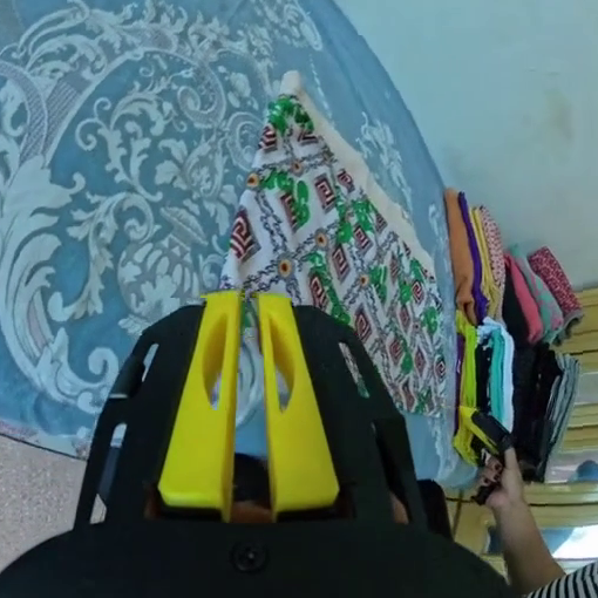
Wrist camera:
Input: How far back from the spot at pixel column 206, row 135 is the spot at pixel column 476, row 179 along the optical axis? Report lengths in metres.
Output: 1.040
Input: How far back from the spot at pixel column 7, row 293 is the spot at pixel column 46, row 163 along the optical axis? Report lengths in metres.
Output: 0.029
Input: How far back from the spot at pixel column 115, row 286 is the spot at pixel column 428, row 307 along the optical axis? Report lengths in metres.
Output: 0.582
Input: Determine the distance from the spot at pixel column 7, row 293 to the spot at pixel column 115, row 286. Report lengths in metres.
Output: 0.081
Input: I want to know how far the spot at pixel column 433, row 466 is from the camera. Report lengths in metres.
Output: 0.753
